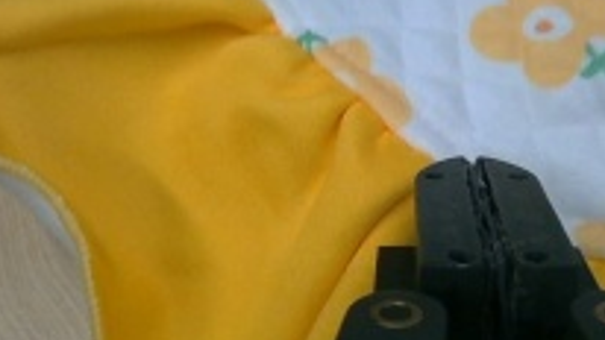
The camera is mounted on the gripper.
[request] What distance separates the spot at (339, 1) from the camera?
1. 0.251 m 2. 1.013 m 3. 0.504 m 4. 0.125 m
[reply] 4
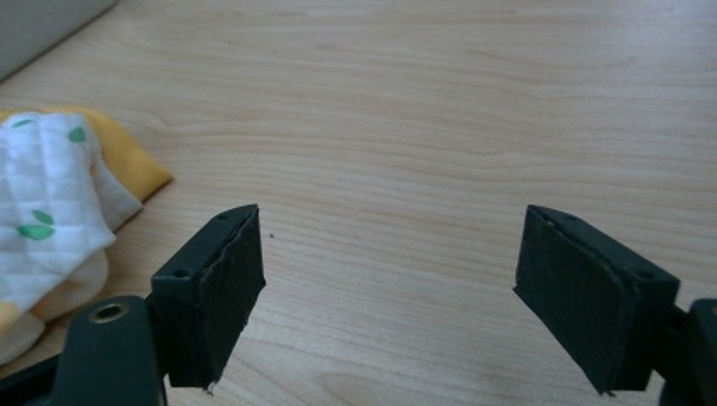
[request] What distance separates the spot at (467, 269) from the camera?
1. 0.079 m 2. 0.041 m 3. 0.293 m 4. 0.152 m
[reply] 4
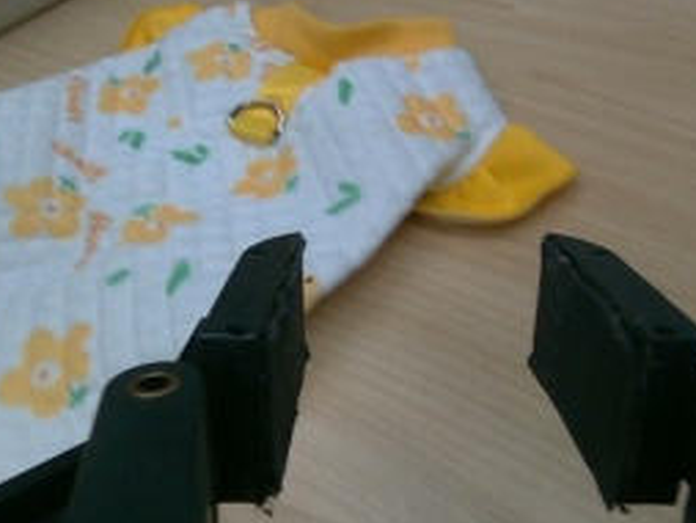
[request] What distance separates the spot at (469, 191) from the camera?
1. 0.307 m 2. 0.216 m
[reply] 2
